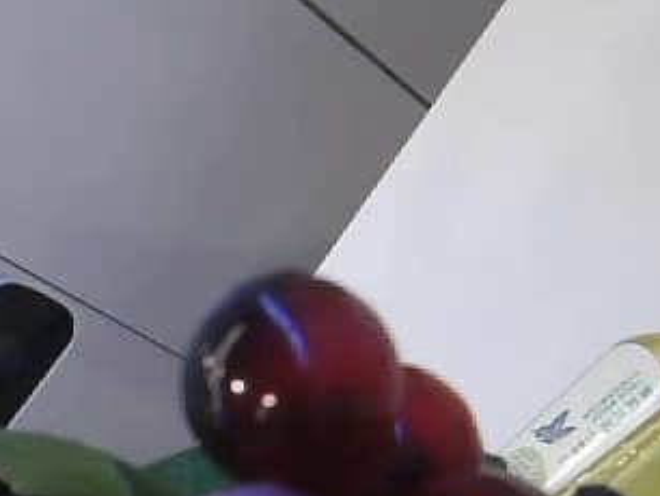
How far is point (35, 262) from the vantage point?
1.319 meters

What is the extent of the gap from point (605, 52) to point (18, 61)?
2.335 ft

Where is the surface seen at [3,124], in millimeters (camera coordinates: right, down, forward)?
(-373, -141, 1213)

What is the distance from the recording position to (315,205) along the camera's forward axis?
133.9 cm

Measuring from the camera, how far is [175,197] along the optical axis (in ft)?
4.260

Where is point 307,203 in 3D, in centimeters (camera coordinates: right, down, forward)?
(-2.9, -5.5, 133.4)

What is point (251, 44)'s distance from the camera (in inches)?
47.45

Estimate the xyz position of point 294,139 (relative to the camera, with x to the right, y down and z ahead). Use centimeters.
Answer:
(-4.3, -13.1, 128.2)

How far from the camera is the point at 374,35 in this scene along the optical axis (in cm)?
121.9

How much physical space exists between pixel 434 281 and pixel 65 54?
63.5 cm

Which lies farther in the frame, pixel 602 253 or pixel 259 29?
pixel 259 29

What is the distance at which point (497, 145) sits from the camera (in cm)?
73.7

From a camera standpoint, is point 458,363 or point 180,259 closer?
point 458,363

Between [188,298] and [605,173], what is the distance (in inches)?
32.48

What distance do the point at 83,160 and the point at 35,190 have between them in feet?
0.231

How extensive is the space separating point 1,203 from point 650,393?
0.972 meters

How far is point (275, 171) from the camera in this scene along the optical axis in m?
1.301

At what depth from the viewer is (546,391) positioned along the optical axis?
59.1cm

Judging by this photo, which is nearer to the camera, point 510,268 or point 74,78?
point 510,268

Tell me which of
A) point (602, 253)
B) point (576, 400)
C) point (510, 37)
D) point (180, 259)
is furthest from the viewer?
point (180, 259)

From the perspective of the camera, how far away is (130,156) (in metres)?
1.259

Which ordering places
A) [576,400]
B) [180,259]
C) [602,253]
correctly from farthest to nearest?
[180,259]
[602,253]
[576,400]

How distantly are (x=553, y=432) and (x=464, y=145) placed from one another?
1.058 ft
